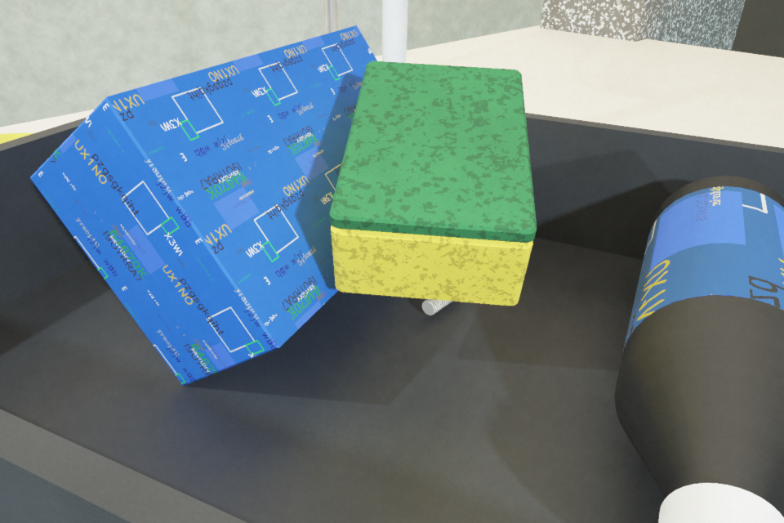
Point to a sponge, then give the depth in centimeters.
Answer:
(435, 185), 21.6 centimeters

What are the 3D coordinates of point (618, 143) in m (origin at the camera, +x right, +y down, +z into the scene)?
(0.121, -0.063, 0.327)

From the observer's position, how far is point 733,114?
62.9 cm

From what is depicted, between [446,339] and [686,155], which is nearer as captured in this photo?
[446,339]

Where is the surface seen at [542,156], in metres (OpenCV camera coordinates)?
(0.086, -0.060, 0.347)

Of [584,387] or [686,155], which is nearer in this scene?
[584,387]

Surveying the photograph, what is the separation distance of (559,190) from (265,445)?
0.725 feet

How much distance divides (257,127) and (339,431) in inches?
4.83

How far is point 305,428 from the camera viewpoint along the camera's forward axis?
0.756ft

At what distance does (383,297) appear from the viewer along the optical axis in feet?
1.017

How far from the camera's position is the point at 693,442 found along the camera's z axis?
0.167m

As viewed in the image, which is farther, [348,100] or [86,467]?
[348,100]

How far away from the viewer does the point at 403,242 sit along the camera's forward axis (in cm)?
20.9

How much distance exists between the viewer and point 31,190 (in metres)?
0.298

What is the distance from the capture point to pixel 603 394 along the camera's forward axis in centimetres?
25.0

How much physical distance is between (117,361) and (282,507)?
0.110 metres

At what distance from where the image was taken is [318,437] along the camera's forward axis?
0.227 m

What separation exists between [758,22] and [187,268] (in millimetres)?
3402
